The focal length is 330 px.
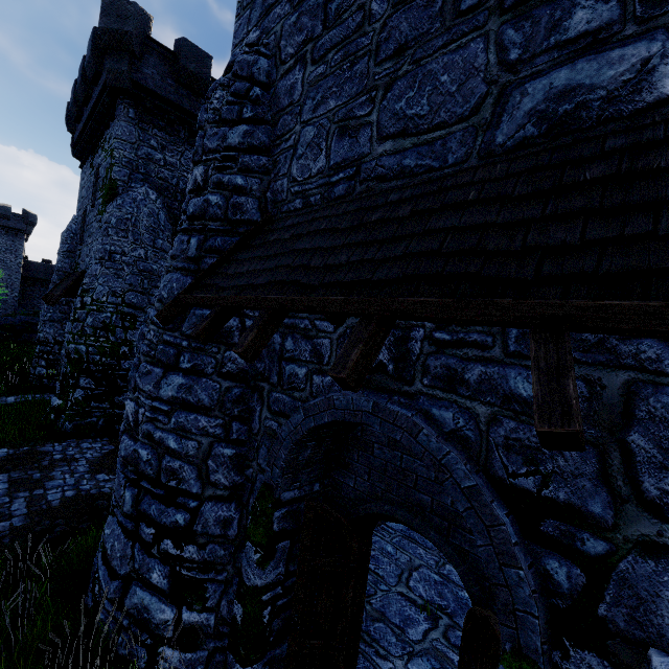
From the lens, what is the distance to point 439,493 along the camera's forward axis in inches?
155

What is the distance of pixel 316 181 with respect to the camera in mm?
4453

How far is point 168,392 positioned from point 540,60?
5.73 meters

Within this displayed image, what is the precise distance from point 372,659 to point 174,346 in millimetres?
5886

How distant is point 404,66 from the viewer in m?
3.58

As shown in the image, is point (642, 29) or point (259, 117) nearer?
point (642, 29)

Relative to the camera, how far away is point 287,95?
511cm

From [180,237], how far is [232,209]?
1210 mm

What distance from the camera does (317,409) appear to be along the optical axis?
394 cm

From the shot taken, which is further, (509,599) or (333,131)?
(333,131)

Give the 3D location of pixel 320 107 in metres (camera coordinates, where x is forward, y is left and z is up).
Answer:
(4.52, 0.19, 3.07)

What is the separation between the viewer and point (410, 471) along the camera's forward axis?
423cm

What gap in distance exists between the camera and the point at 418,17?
3494 millimetres

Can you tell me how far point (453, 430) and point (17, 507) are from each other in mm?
10422

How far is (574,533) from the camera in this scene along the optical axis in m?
2.23

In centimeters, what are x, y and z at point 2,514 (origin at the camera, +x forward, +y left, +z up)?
(758, 752, -409)

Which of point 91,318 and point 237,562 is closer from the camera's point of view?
point 237,562

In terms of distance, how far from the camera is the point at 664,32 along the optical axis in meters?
2.12

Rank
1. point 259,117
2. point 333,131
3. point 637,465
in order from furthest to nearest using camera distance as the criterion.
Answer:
point 259,117, point 333,131, point 637,465

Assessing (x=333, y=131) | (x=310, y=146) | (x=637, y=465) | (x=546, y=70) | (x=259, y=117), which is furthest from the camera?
(x=259, y=117)

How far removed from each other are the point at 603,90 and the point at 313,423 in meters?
3.85

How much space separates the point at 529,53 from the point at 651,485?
3.25m

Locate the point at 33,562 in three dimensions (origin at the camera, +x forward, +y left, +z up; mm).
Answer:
(6070, 5454, -4145)
